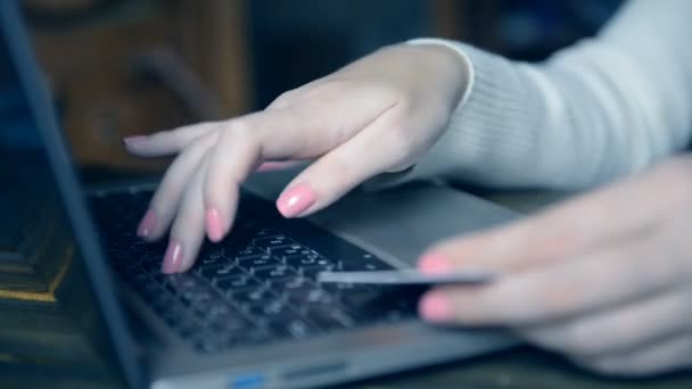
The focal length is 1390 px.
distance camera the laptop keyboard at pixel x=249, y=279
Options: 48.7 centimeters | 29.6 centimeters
48.7 centimeters
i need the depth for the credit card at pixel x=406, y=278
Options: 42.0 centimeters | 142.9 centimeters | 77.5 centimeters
42.0 centimeters
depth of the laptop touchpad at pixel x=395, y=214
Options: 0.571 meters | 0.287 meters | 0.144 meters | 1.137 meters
0.571 meters
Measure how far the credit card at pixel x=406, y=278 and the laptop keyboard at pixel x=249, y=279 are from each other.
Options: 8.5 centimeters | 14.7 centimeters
8.5 centimeters
